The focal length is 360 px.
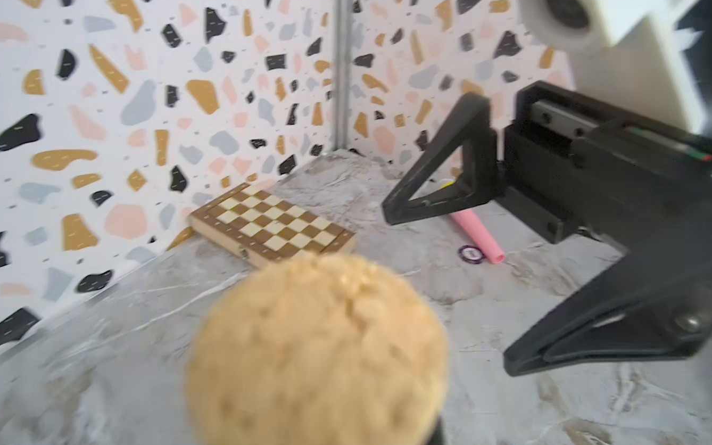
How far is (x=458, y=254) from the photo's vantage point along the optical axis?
0.57 meters

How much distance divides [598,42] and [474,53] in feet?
1.93

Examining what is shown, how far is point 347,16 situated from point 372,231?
42.1 cm

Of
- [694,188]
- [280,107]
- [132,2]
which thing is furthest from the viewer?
[280,107]

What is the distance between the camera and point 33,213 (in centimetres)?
39.5

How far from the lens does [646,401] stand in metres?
0.41

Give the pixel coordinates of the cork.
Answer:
(317, 395)

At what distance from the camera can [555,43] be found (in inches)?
5.20

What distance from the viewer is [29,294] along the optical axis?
0.42 m

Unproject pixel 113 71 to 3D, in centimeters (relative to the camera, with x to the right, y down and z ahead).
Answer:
(-29.4, -17.1, 42.1)

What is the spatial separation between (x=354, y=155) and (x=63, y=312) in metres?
0.58

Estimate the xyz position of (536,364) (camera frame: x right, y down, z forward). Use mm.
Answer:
(66, 49, 135)

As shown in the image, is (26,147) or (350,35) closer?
(26,147)

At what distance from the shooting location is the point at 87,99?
407 mm

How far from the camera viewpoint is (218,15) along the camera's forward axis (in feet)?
1.69

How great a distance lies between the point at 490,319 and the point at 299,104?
51.3 cm

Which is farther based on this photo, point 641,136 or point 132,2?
point 132,2

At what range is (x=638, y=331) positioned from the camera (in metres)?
0.14

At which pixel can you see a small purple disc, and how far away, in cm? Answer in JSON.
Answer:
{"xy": [468, 253], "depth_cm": 57.9}
